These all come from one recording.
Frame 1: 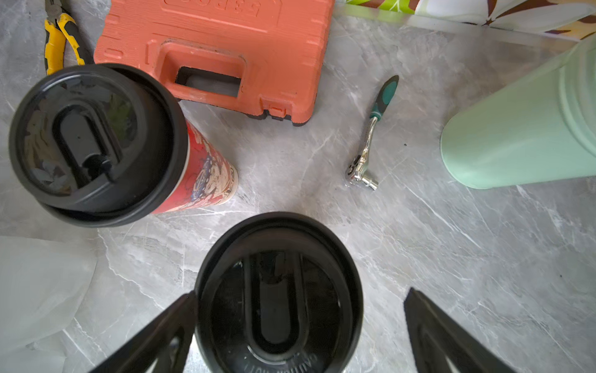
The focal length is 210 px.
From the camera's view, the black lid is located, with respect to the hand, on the left.
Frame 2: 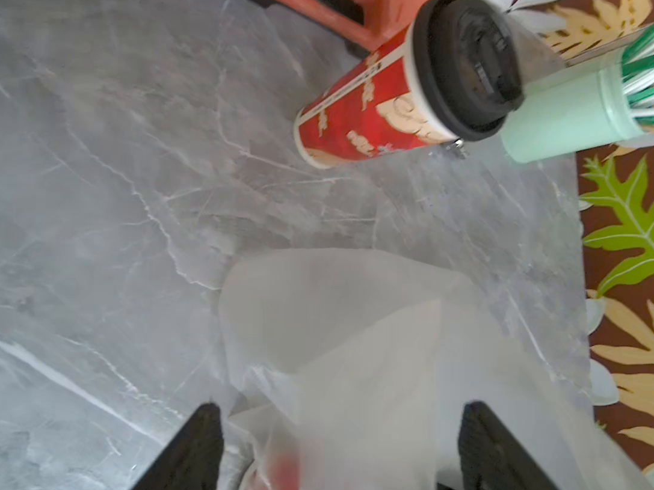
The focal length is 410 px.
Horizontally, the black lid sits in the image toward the right.
